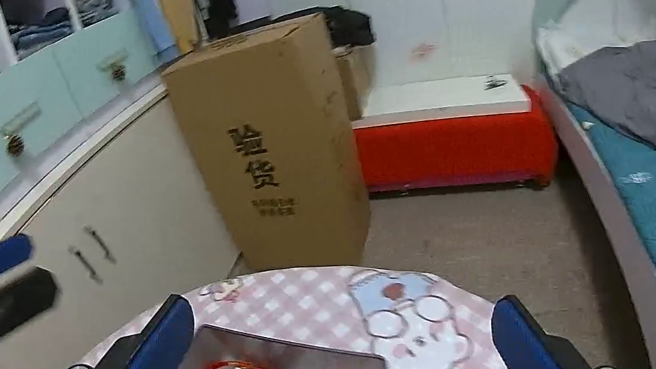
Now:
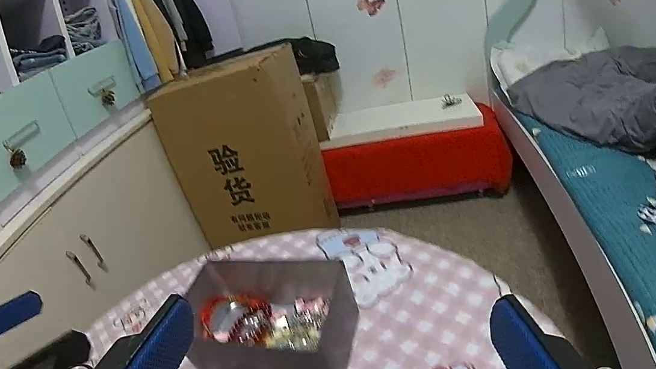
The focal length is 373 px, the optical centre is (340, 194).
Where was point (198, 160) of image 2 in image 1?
[218, 140]
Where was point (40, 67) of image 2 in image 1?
[42, 42]
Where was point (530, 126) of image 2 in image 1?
[581, 118]
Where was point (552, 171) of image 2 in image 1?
[605, 174]
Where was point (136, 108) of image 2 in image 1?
[151, 82]
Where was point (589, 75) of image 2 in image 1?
[644, 67]
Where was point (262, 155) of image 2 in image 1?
[288, 136]
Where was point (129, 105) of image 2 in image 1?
[143, 79]
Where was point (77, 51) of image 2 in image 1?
[85, 23]
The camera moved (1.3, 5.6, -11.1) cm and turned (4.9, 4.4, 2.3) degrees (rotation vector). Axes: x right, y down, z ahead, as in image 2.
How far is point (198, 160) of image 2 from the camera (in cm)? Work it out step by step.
In image 1: (218, 140)
Lens distortion: too large to triangulate
Estimated depth ~ 115.3 cm
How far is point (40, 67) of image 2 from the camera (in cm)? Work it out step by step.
In image 1: (42, 42)
Lens distortion: too large to triangulate
Estimated depth ~ 75.4 cm
